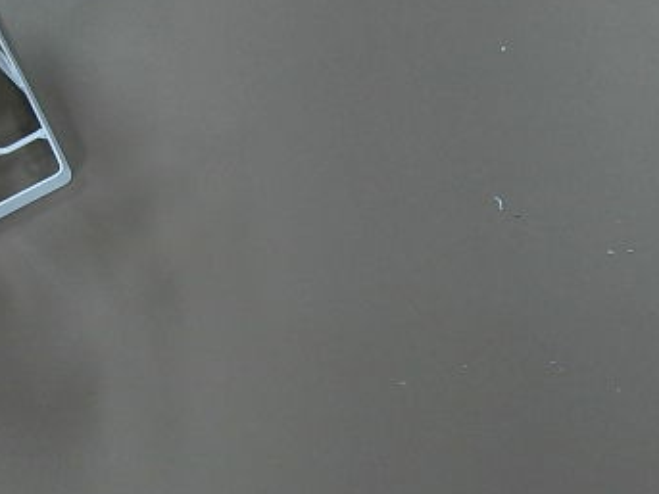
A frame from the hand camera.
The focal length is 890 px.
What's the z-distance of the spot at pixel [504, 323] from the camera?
about 45.0 cm
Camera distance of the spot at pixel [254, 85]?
about 48.6 cm
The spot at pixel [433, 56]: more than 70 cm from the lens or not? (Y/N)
N
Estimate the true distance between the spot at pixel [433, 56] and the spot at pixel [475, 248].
about 10.9 cm
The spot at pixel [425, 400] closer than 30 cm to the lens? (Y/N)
N
